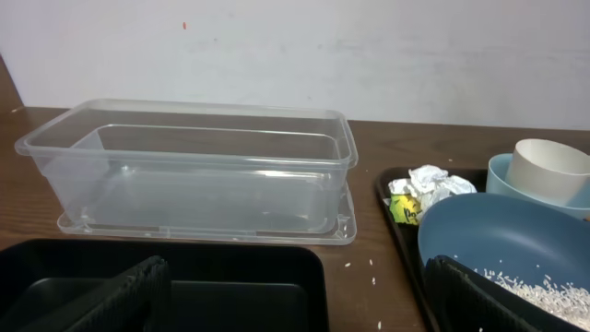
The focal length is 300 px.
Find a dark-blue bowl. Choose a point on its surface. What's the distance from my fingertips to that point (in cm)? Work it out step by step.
Where the fingertips would meet: at (294, 272), depth ≈ 9.5 cm
Dark-blue bowl: at (484, 229), depth ≈ 32.4 cm
Forward = object depth − fingertip depth = 32.4 − 9.5 = 22.9 cm
Right of the fingertips ≈ 20.5 cm
Down from the fingertips ≈ 3.4 cm
Distance = √(forward² + right² + down²) = √(22.9² + 20.5² + 3.4²) = 30.9 cm
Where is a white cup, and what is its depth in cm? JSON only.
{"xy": [548, 173], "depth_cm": 31.0}
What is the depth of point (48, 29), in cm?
52.6
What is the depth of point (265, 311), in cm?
25.3
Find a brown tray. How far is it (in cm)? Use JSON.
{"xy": [404, 231], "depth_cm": 33.5}
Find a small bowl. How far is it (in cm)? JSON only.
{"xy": [576, 208], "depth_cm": 31.5}
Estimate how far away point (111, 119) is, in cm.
37.4
